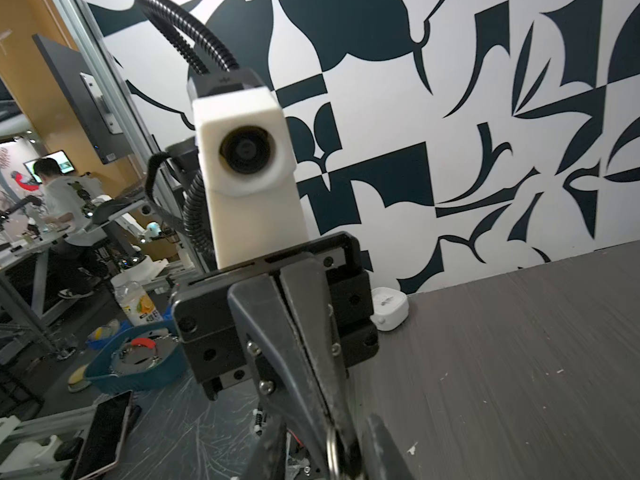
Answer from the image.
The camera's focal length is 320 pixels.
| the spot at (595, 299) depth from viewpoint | 53.8 centimeters |
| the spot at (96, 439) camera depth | 59.2 centimeters |
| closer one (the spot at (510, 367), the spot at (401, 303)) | The spot at (510, 367) |
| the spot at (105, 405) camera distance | 65.9 centimeters |
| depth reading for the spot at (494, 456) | 38.9 centimeters |
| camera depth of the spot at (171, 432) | 58.3 centimeters |
